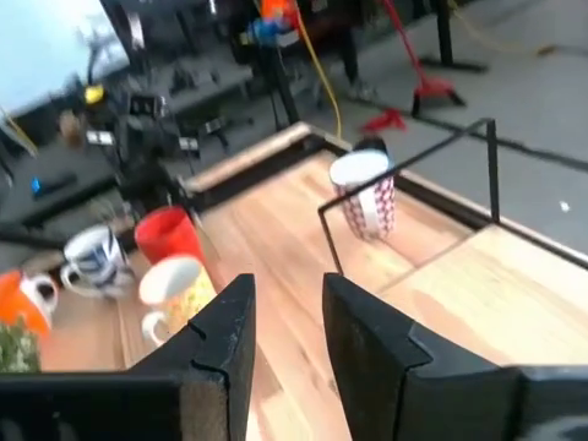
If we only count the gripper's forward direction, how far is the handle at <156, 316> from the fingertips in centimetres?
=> 30.4 centimetres
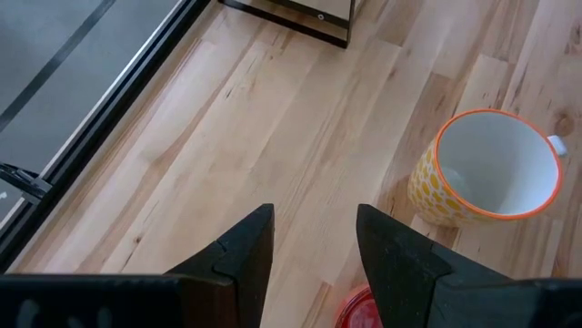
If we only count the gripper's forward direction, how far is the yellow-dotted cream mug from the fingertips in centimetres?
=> 15.9 centimetres
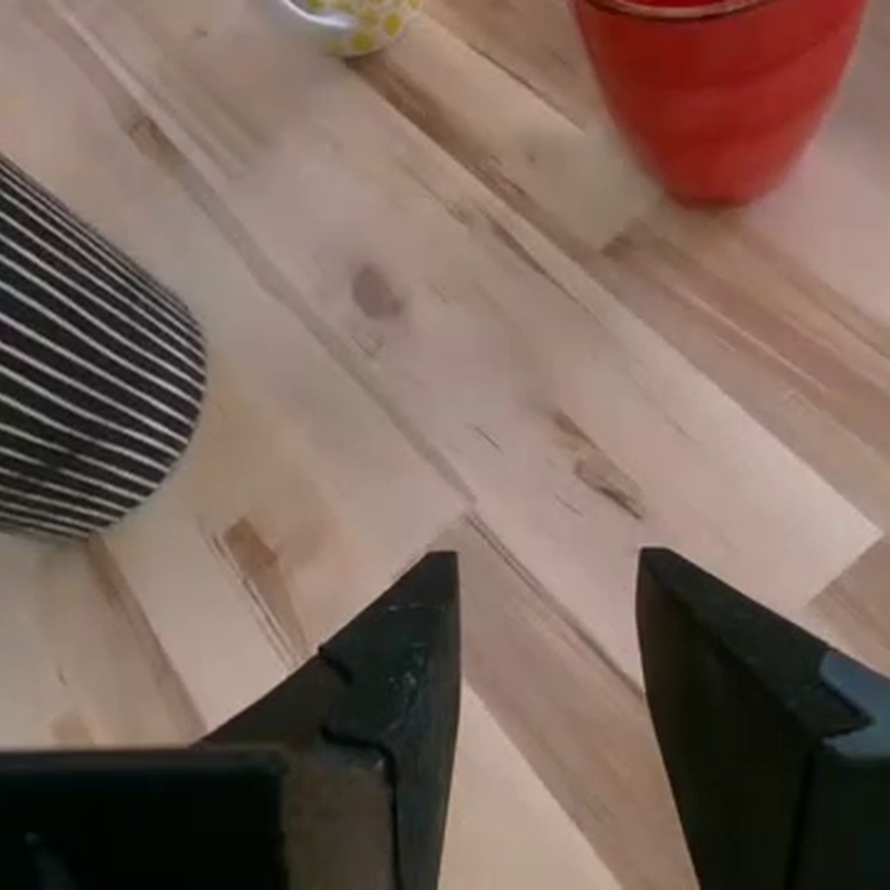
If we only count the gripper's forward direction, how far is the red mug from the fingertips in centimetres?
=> 15.6 centimetres
